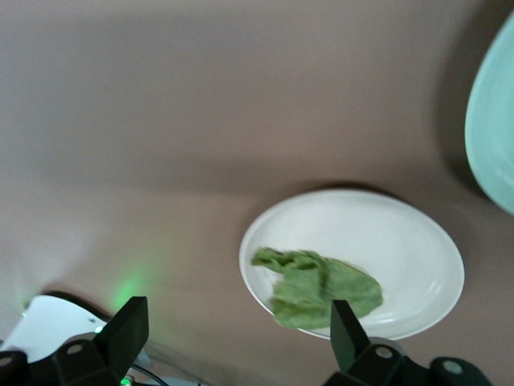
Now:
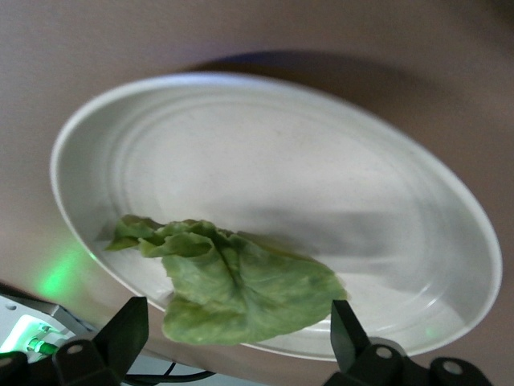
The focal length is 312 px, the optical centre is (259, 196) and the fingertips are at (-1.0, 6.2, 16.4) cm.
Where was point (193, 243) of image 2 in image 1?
[306, 263]
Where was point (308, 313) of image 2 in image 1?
[363, 307]
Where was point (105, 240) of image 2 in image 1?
[251, 259]
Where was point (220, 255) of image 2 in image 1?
[320, 270]
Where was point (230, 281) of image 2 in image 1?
[320, 287]
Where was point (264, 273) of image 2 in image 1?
[341, 282]
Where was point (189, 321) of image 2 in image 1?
[290, 313]
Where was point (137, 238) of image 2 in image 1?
[269, 259]
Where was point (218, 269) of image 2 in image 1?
[317, 279]
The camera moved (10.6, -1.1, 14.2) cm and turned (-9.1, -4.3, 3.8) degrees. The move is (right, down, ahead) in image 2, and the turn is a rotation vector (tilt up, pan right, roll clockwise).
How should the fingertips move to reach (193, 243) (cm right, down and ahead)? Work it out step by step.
In image 1: (306, 263)
Lens distortion: small
With the camera's turn undone = (306, 263) rotated by (9.1, 4.3, -3.8) degrees = (332, 209)
Shift in x = 332 - 193 = 139 px
Pixels from centre = 332 - 259 = 73 px
Depth = (focal length * move right - pixels from centre * move ahead) / shift = (312 * 10.6 - 73 * 14.2) / 139 = (3307.2 - 1036.6) / 139 = 2270.6 / 139 = 16.3 cm
Right of the camera = (x - centre x) * depth / focal length = (193 - 259) * 16.3 / 312 = -3.4 cm
Down from the camera = (y - centre y) * depth / focal length = (243 - 196) * 16.3 / 312 = 2.5 cm
From the fingertips = (right, down, depth) - fingertips = (-3.4, 2.5, 16.3) - (-1.0, 6.2, 16.4) = (-2.4, -3.7, -0.1) cm
Would the fingertips close on that exact spot? no
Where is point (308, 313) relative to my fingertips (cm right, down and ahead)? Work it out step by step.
In image 1: (363, 307)
Lens distortion: small
With the camera's turn undone = (363, 307) rotated by (9.1, 4.3, -3.8) degrees = (390, 248)
Shift in x = 390 - 308 = 82 px
Pixels from centre = 390 - 259 = 131 px
Depth = (focal length * move right - pixels from centre * move ahead) / shift = (312 * 10.6 - 131 * 14.2) / 82 = (3307.2 - 1860.2) / 82 = 1447 / 82 = 17.6 cm
Right of the camera = (x - centre x) * depth / focal length = (308 - 259) * 17.6 / 312 = 2.8 cm
Down from the camera = (y - centre y) * depth / focal length = (313 - 196) * 17.6 / 312 = 6.6 cm
From the fingertips = (right, down, depth) - fingertips = (2.8, 6.6, 17.6) - (-1.0, 6.2, 16.4) = (3.8, 0.4, 1.2) cm
Would the fingertips close on that exact spot? maybe
